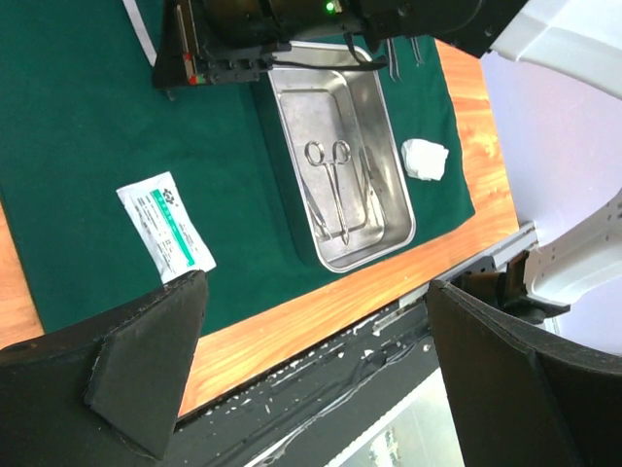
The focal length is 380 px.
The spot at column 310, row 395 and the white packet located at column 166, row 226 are 0.23 m apart.
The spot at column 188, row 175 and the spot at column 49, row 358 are 0.30 m apart.
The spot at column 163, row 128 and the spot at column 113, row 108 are 0.04 m apart.
